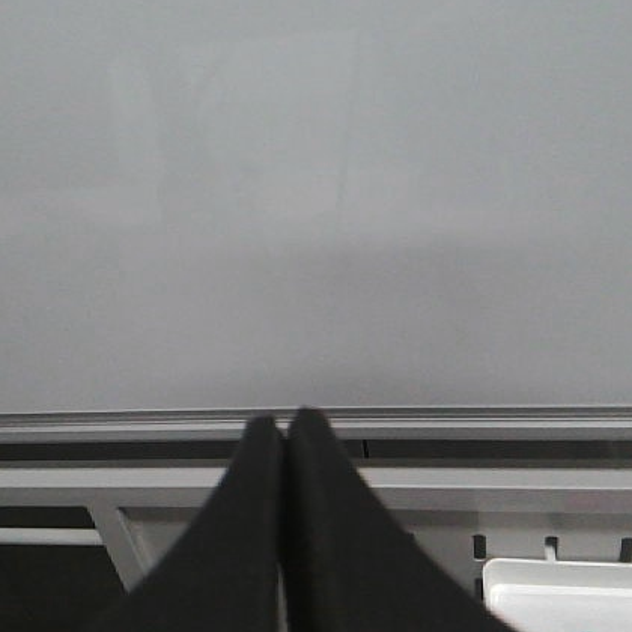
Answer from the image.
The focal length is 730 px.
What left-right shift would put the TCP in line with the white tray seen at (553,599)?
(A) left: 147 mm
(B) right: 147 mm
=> (B) right: 147 mm
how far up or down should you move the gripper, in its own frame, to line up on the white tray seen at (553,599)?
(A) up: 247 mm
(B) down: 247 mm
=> (B) down: 247 mm
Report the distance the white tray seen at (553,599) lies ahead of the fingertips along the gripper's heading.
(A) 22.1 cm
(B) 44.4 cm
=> (A) 22.1 cm
